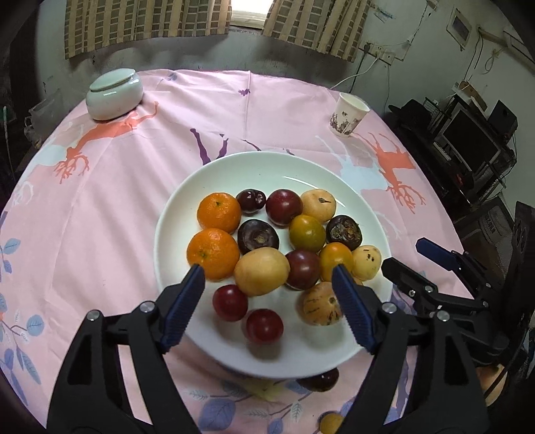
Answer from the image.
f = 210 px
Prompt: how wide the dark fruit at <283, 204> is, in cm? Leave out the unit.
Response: 3.8

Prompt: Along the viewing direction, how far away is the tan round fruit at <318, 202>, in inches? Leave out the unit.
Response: 9.0

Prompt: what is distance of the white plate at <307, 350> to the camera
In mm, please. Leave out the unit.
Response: 156

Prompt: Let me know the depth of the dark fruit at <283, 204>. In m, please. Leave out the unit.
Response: 0.212

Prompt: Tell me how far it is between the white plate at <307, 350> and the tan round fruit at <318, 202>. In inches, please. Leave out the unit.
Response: 6.2

